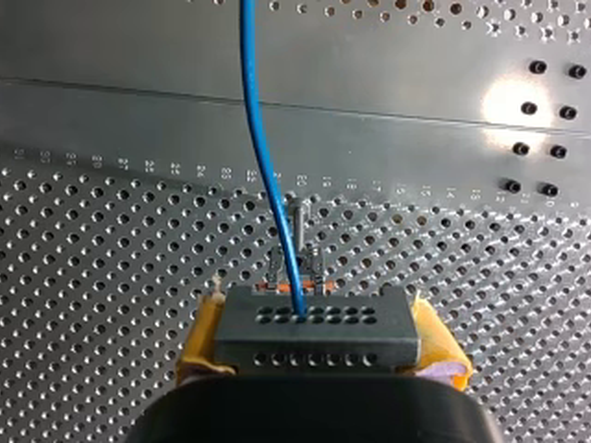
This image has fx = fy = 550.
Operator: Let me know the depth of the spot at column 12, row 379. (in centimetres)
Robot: 49.3 centimetres
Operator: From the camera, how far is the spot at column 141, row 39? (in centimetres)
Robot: 41.3 centimetres
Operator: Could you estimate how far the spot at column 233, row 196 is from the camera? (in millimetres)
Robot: 445 millimetres
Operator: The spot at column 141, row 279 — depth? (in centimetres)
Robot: 46.5 centimetres
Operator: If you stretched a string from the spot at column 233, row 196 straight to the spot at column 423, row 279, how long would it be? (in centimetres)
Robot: 17.3 centimetres
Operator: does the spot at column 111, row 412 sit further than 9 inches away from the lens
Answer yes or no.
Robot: yes
